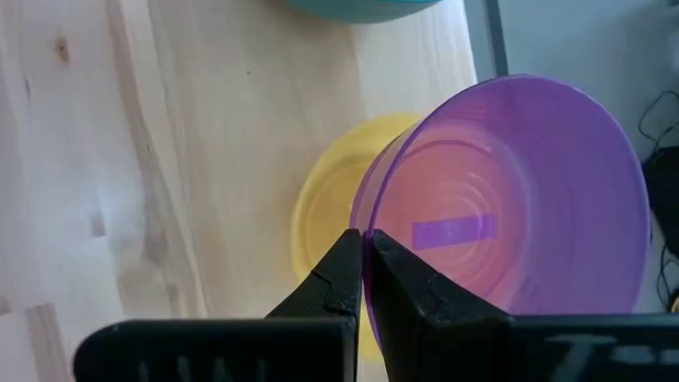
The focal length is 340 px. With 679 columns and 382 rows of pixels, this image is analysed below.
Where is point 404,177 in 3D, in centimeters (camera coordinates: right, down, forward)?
(2.7, -0.7, 14.2)

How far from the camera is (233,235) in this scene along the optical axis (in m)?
0.177

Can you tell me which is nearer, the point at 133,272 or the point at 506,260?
the point at 506,260

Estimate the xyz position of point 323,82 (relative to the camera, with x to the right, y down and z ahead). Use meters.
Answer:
(-0.008, -0.063, 0.195)

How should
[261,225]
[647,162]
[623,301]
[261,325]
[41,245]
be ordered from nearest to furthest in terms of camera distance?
[261,325] < [623,301] < [261,225] < [41,245] < [647,162]

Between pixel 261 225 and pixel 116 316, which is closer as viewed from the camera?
pixel 261 225

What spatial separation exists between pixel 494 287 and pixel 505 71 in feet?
5.524

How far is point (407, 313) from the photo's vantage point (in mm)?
69

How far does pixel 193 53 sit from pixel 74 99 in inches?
7.02

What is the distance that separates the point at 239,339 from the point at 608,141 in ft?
0.511

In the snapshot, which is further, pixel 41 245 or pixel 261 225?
pixel 41 245

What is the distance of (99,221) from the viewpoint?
28.3 centimetres

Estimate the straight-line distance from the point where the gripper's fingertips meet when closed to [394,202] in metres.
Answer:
0.038

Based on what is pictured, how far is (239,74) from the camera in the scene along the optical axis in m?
0.179

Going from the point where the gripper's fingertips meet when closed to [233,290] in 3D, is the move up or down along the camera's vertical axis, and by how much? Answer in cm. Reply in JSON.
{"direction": "down", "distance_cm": 3.1}

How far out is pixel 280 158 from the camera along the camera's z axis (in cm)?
18.6

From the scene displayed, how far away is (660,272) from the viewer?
191.5 cm

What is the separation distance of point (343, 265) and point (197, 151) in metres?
0.122

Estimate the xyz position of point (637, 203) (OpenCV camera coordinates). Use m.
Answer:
(0.118, 0.004, 0.135)

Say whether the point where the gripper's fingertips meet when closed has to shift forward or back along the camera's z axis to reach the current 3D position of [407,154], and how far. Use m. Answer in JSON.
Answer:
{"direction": "forward", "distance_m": 0.031}

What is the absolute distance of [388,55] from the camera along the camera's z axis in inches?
8.29

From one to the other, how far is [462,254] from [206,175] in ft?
0.418

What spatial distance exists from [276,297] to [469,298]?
0.446 ft

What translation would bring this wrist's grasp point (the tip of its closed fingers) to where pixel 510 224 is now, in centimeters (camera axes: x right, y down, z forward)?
(6.8, -0.5, 4.7)

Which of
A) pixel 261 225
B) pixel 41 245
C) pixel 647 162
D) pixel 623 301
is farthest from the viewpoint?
pixel 647 162

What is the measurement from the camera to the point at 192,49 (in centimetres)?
17.1

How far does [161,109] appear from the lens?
0.301 m
